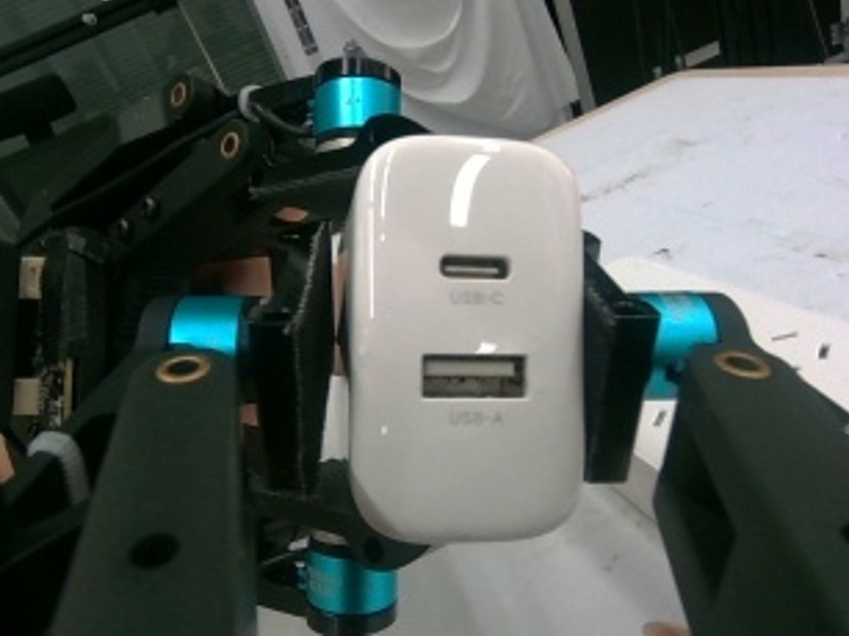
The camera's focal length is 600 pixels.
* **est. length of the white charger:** 0.048 metres.
